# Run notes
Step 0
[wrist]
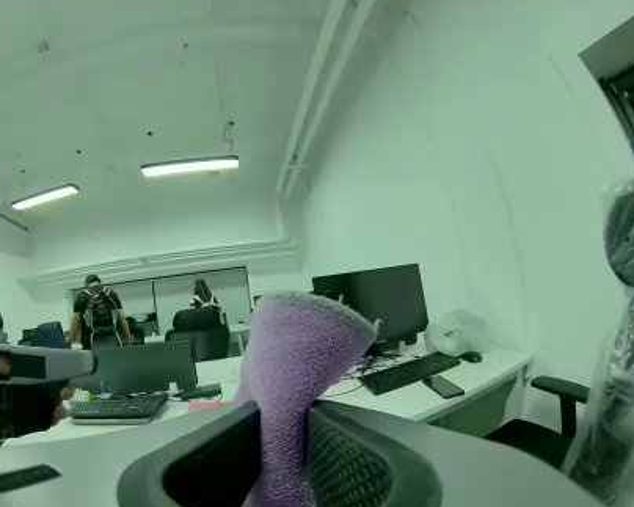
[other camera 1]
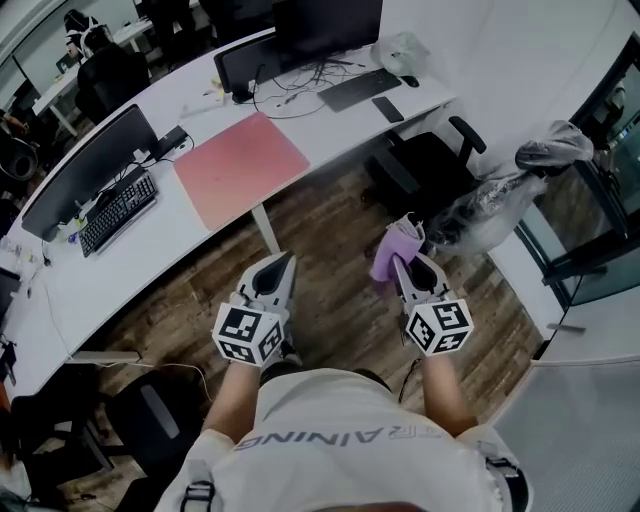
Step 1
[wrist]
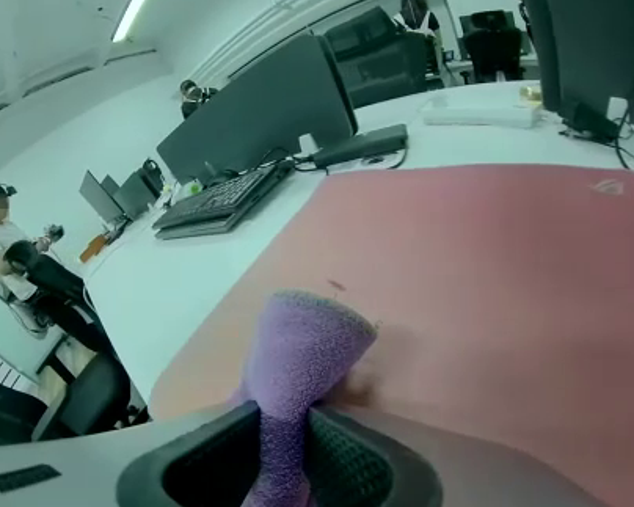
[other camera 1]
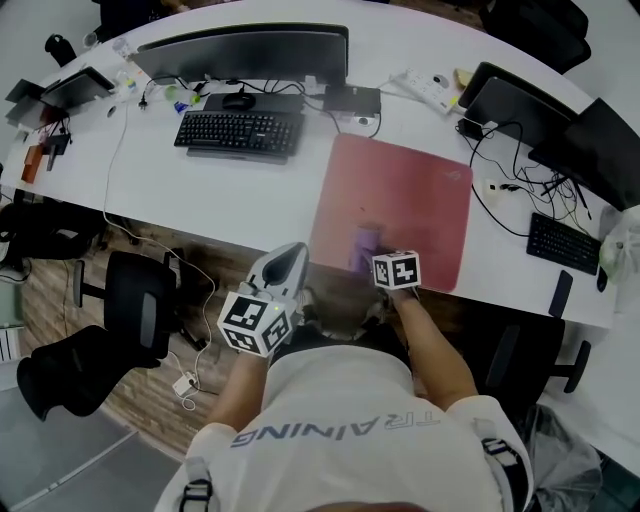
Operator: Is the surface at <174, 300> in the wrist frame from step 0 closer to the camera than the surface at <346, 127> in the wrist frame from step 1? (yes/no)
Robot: No.
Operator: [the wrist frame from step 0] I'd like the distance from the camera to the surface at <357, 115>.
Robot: 2.12 metres.
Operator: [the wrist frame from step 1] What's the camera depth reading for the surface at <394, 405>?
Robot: 0.12 metres.
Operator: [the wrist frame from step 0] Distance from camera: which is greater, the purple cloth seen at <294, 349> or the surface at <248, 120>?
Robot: The surface at <248, 120>.
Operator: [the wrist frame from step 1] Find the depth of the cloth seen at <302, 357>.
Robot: 0.09 metres.
